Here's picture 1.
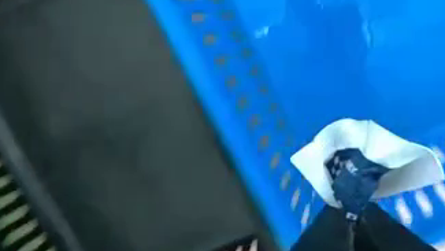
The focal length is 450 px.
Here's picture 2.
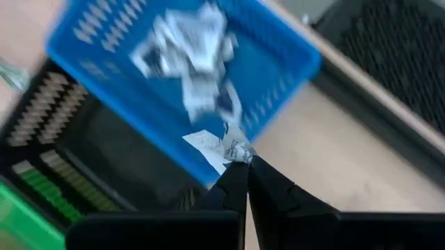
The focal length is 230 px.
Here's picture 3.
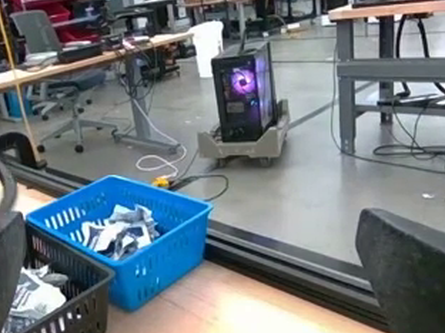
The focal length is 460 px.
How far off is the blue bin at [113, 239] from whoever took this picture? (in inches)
16.7 inches
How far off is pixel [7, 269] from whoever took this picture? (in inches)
3.6 inches
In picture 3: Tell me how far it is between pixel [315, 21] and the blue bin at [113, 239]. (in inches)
171.2 inches
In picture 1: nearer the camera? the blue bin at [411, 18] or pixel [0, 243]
the blue bin at [411, 18]
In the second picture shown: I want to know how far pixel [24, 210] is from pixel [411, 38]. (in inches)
24.3 inches
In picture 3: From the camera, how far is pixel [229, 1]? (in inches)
160.0 inches
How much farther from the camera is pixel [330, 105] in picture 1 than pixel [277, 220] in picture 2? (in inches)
4.1 inches
